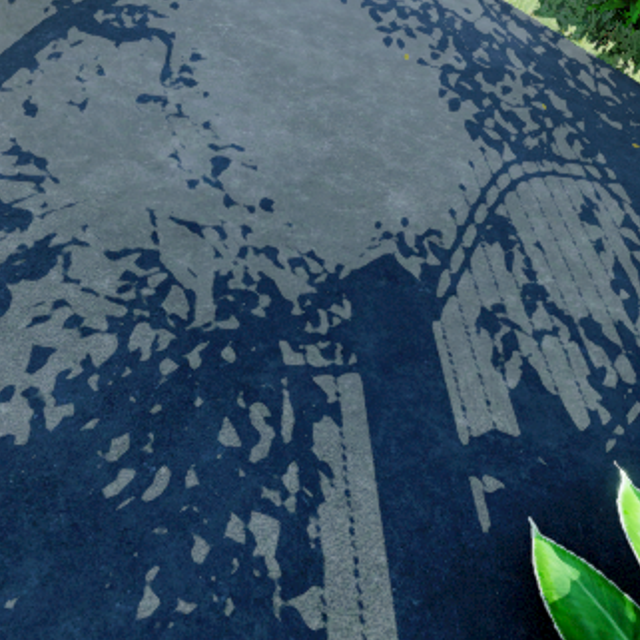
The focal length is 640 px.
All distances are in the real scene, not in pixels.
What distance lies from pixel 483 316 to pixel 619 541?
151 centimetres

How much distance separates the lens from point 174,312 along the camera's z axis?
12.6 feet

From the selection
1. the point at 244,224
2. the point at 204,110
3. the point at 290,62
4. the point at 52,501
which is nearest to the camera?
the point at 52,501

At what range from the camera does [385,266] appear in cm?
429

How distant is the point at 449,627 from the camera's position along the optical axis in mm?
3010

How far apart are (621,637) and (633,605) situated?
0.18 meters

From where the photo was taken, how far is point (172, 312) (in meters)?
3.84

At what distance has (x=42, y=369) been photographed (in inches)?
138

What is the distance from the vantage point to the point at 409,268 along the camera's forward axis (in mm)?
4315

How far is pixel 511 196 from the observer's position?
4.98 meters

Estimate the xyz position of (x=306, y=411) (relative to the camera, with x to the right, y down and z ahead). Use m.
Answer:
(-0.05, 0.46, 3.56)

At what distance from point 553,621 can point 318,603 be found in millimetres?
1006

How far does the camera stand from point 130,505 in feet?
10.4

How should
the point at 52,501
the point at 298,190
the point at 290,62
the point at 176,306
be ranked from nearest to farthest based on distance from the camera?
the point at 52,501 → the point at 176,306 → the point at 298,190 → the point at 290,62

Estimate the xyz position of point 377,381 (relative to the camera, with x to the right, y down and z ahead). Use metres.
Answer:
(0.35, 0.33, 3.73)

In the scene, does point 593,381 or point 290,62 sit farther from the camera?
point 290,62

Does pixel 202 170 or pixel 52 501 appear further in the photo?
pixel 202 170

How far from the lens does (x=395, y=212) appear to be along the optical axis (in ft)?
15.2

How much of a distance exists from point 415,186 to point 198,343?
2.15 metres

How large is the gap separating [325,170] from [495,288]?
1.58 metres

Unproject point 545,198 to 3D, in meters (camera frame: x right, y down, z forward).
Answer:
(1.89, -1.02, 5.03)

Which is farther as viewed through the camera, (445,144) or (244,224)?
(445,144)

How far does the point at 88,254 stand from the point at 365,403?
187cm
